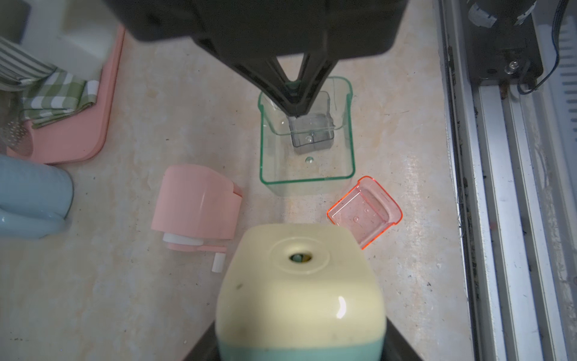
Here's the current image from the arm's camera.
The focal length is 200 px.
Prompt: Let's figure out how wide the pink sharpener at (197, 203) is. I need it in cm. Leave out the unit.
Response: 7.9

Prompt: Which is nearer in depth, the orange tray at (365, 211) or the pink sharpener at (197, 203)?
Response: pink sharpener

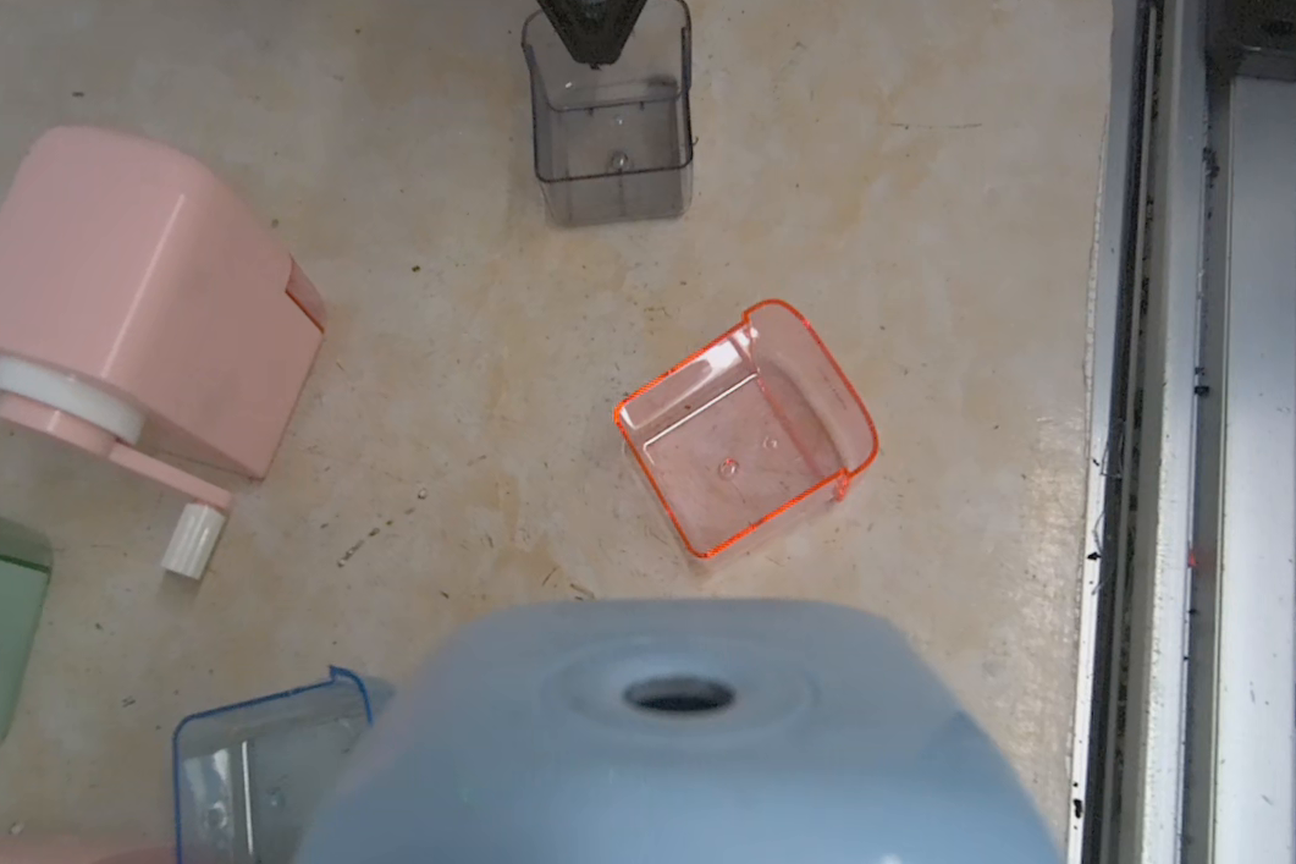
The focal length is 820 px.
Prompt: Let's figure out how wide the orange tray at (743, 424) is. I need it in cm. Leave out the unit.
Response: 6.8

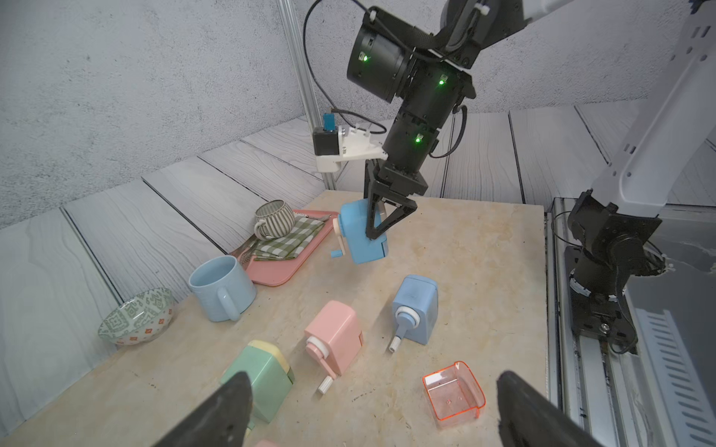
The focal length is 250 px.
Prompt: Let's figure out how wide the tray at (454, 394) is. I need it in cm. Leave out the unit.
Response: 6.6

